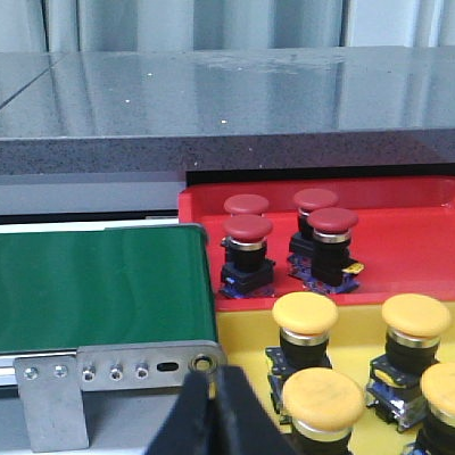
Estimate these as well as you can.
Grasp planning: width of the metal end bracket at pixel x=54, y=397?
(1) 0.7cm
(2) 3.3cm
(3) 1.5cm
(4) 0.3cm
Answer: (2)
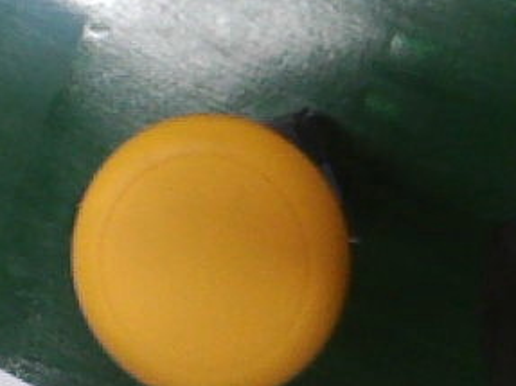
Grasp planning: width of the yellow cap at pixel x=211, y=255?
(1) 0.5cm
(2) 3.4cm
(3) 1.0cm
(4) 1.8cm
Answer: (2)
